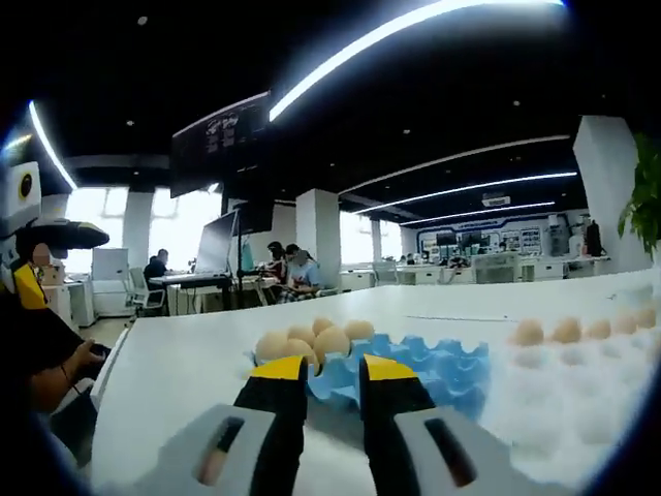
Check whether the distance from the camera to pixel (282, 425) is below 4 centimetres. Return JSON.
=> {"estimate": false}
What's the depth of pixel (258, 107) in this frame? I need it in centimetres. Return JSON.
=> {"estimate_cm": 69.7}
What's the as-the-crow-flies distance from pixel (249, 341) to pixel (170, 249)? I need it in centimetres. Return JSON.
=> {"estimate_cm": 458.4}
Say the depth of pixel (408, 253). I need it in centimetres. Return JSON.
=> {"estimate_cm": 564.9}
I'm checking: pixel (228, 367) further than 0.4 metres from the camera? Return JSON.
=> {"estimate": false}
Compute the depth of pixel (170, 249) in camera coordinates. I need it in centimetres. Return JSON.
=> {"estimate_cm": 360.1}
